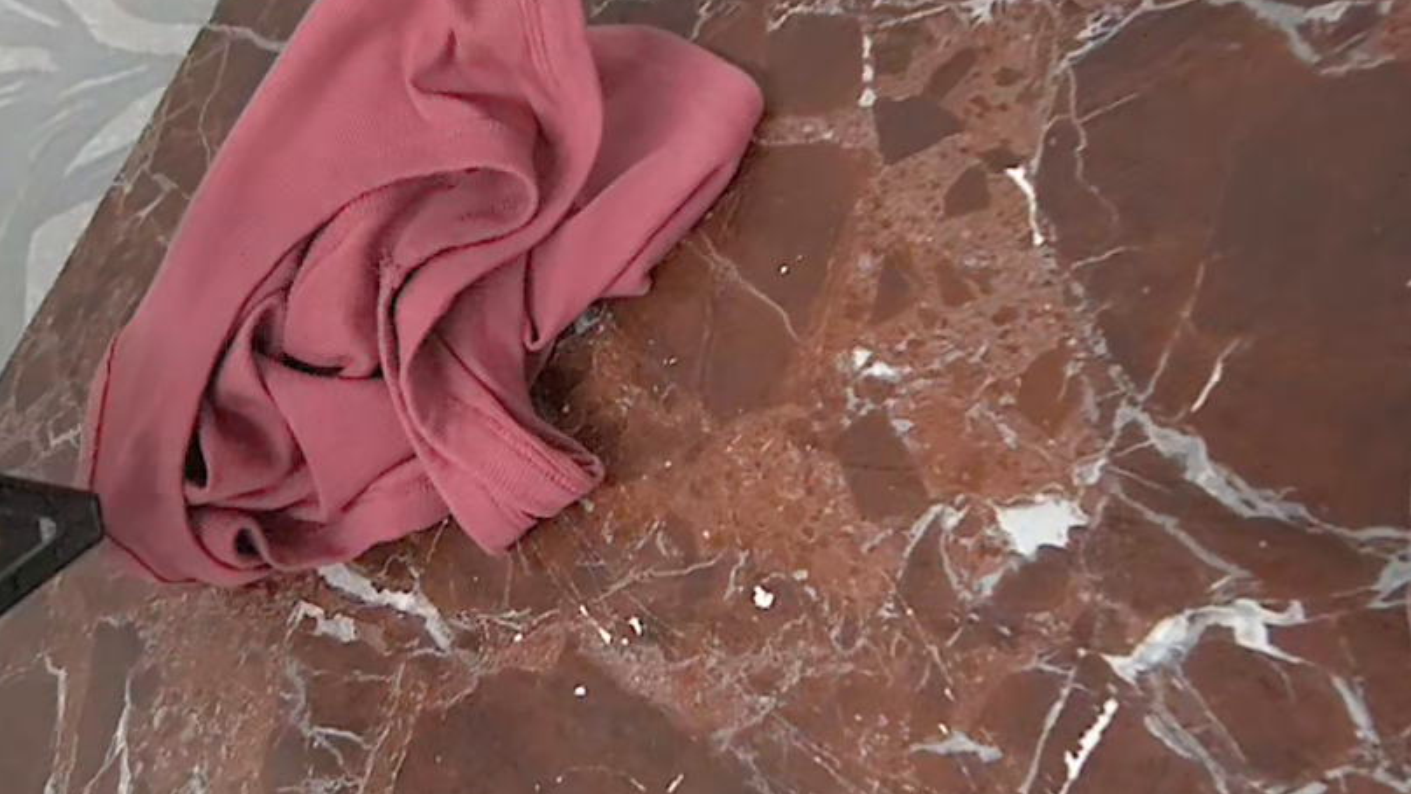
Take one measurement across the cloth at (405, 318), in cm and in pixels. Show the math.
True span ≈ 22.4 cm
Opposite edges: (267, 572), (580, 0)
Span in the image = √((580 − 267)² + (572 − 0)²) = 652 px
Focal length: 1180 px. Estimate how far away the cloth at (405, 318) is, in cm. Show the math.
Distance = focal length × true span / span in the image = 1180 × 22.4 / 652 = 40.5 cm
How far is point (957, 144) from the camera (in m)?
0.368
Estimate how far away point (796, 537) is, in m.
0.344
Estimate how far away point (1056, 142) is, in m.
0.348
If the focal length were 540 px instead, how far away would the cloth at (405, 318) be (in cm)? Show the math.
Distance = focal length × true span / span in the image = 540 × 22.4 / 652 = 18.6 cm
